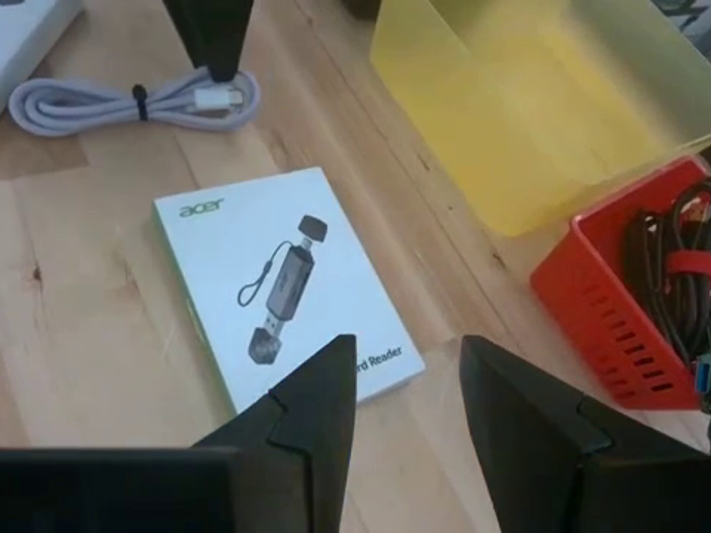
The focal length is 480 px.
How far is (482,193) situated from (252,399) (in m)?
0.183

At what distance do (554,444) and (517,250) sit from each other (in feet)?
0.807

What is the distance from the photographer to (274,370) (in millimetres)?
191

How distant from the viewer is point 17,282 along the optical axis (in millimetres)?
191

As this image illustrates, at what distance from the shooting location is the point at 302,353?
0.198 m

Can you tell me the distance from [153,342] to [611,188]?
25.1 centimetres

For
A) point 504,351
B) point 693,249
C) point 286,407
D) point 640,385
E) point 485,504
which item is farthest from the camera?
point 693,249

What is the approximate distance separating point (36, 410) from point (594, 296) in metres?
0.249

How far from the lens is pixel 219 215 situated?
0.710 ft

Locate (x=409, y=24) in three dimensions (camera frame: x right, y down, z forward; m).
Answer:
(0.033, -0.146, 0.288)

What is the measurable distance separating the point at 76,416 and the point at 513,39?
426mm

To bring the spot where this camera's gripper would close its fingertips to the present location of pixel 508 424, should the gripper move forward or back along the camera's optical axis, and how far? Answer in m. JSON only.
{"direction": "back", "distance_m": 0.030}

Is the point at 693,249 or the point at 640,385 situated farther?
the point at 693,249

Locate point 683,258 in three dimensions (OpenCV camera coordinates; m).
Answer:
(0.191, -0.005, 0.274)

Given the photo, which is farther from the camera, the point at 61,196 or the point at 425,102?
the point at 425,102

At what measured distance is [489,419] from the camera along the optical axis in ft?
0.286

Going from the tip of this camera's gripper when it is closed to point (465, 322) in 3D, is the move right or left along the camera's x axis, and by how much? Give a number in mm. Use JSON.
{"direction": "right", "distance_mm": 47}

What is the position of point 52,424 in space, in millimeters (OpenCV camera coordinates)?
(-109, 57, 173)

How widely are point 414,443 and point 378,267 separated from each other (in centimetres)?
9.0

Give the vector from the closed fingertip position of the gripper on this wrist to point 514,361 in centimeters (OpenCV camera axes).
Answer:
(1.7, -0.1, -2.0)

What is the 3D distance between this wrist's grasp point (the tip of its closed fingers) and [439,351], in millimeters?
139

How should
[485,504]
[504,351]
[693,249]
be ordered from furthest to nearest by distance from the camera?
[693,249]
[485,504]
[504,351]

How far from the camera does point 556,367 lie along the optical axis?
0.863ft

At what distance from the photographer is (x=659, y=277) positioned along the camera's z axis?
28.6 centimetres

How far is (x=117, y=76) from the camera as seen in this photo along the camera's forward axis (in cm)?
25.6

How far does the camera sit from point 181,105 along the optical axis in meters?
0.252

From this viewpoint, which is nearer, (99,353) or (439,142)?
(99,353)
